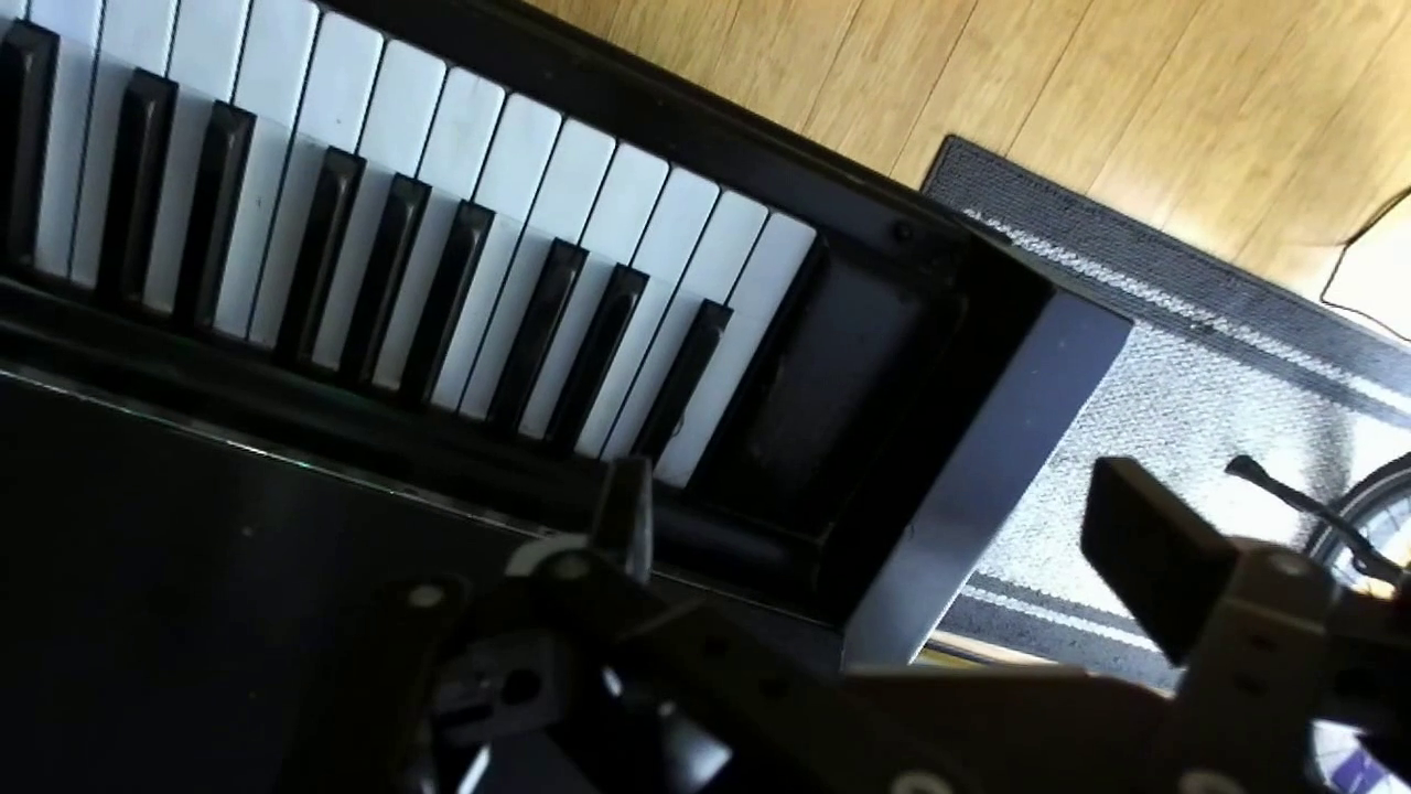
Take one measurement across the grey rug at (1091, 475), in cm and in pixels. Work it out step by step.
Real span ≈ 77.6 cm
Endpoints: (1011, 647), (1197, 252)
Span in pixels = √((1197 − 1011)² + (647 − 252)²) = 437 px
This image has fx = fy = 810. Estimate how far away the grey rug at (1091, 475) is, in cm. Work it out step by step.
Depth = focal length × real span / span in pixels = 810 × 77.6 / 437 = 143.8 cm
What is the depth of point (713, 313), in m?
0.368
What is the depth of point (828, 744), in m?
0.074
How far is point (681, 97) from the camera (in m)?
0.354
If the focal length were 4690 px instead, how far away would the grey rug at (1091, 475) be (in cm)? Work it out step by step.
Depth = focal length × real span / span in pixels = 4690 × 77.6 / 437 = 832.8 cm
